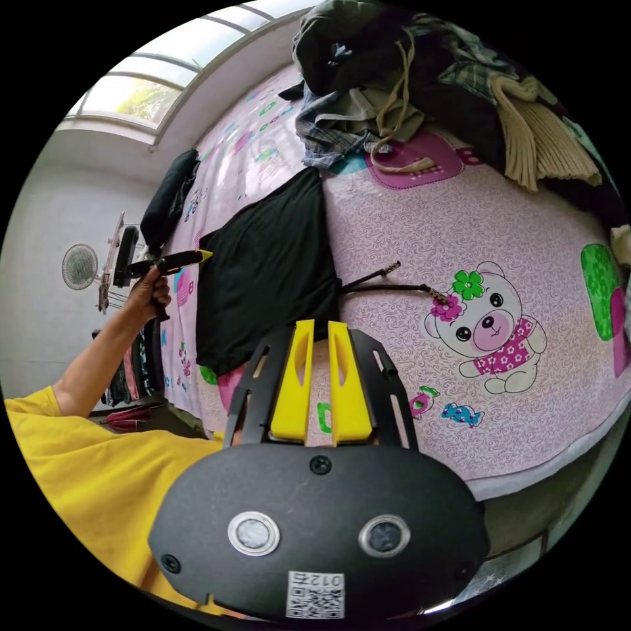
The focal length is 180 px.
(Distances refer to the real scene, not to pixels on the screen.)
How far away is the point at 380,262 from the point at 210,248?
0.357 metres

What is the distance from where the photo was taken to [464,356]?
141mm

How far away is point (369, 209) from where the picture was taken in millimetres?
200

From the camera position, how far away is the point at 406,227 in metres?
0.177

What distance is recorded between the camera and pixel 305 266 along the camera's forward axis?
0.213 meters

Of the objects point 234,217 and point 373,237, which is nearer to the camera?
point 373,237

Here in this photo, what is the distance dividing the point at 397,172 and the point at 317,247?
153 mm

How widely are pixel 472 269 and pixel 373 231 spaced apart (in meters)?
0.120

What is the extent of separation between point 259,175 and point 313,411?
0.477m

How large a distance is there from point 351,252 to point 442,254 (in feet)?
0.348

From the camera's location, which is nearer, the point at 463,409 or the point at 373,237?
the point at 463,409

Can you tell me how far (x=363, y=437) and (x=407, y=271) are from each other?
0.173 meters

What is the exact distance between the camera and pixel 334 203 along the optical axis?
22.7 cm

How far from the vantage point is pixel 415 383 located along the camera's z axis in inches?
6.45

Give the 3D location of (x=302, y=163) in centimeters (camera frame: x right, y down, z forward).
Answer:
(-2.8, -28.9, 26.5)

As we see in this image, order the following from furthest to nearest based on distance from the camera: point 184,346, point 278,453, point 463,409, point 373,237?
1. point 184,346
2. point 373,237
3. point 463,409
4. point 278,453

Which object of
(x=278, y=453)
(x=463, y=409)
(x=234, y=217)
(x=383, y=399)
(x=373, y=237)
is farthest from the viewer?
(x=234, y=217)

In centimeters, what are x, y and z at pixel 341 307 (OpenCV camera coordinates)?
(2.9, -1.6, 21.5)

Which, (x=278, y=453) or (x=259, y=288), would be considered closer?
(x=278, y=453)

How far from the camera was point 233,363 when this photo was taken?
28.7 cm

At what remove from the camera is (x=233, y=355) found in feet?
0.928

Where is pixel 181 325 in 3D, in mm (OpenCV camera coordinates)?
(-427, 12, 486)

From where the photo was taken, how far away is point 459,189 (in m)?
0.141
